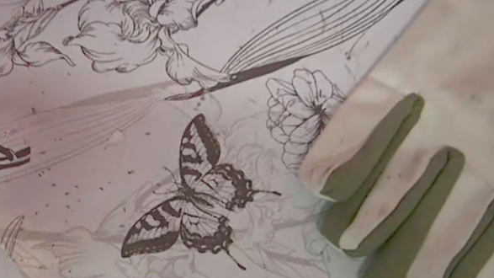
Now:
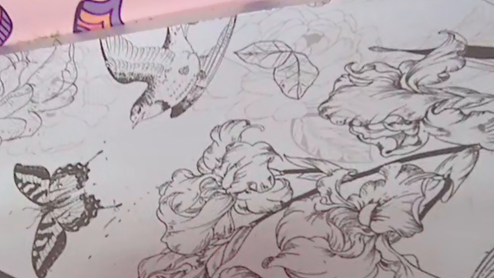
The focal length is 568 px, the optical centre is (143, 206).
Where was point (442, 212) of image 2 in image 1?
[214, 12]
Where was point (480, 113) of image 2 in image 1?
out of view
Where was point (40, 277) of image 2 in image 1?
out of view
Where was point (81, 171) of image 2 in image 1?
out of view
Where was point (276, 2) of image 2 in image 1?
out of view
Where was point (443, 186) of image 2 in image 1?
out of view
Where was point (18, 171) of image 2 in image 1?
out of view
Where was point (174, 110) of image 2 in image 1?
out of view
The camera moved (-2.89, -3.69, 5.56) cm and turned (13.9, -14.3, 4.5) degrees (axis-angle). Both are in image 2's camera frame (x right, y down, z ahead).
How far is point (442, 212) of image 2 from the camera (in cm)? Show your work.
Same point in image 1: (214, 12)
Lens distortion: small, but non-square pixels can throw off triangulation
Depth by eye ≈ 30.2 cm
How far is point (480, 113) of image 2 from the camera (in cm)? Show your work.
Same point in image 1: out of view, so can't triangulate
Depth by eye ≈ 32.7 cm
